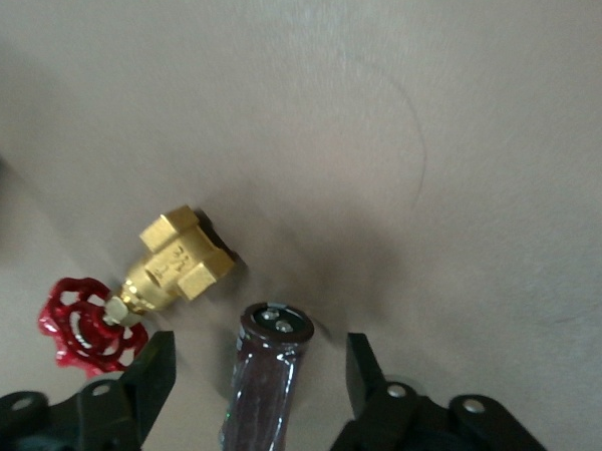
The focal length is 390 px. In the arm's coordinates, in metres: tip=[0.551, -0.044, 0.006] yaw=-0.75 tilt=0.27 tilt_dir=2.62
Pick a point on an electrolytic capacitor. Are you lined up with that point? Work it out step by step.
Electrolytic capacitor: at (266, 366)
Going straight down, the gripper lands at: (259, 361)
Gap right in the picture ≈ 0.009 m
Gap up in the picture ≈ 0.010 m
Picture right, in the arm's axes = (cos(yaw), sin(yaw)) = (cos(-0.75), sin(-0.75)) = (0.732, -0.682)
Picture up, in the arm's axes = (-sin(yaw), cos(yaw)) = (0.682, 0.732)
Move = gap right × picture right + gap up × picture up = 0.009 × (0.732, -0.682) + 0.010 × (0.682, 0.732) = (0.013, 0.001) m
Goal = tip + move = (0.551, -0.044) + (0.013, 0.001) = (0.564, -0.043) m
Length of the move = √(0.013² + 0.001²) = 0.013 m
Lined up (within 0.02 m)? 0.013 < 0.02, so yes
